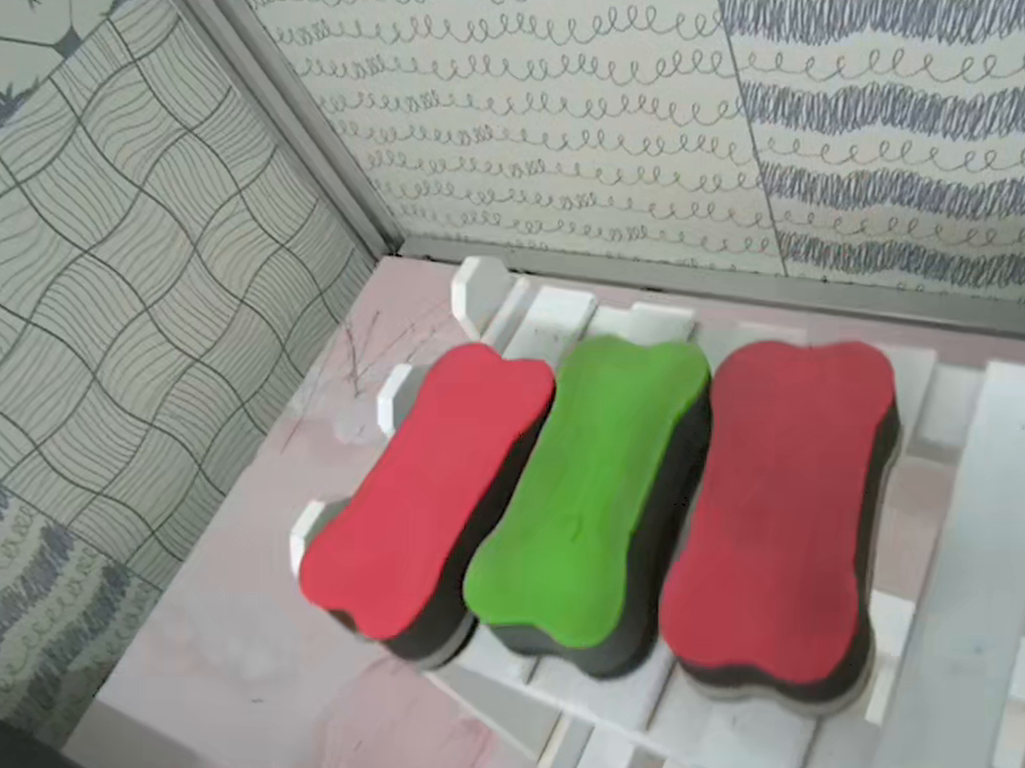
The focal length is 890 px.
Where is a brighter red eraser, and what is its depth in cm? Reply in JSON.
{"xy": [380, 568], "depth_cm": 19.4}
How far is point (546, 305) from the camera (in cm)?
25.4
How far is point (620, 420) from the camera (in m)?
0.196
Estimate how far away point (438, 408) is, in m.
0.216
